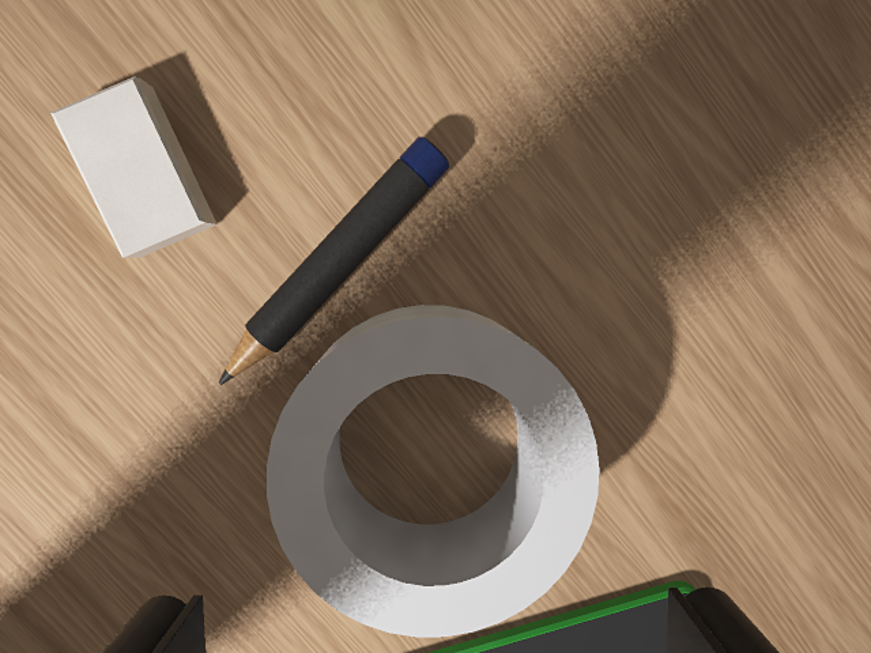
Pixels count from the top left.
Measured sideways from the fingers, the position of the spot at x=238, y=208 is 7.8 cm to the left.
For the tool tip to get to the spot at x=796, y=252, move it 15.4 cm to the right, 7.9 cm up and 13.9 cm forward.
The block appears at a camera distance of 21.4 cm.
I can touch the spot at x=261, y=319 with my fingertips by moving 6.6 cm to the left, 5.3 cm up and 11.4 cm forward.
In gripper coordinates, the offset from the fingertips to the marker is 3.6 cm to the left, 7.7 cm up and 11.3 cm forward.
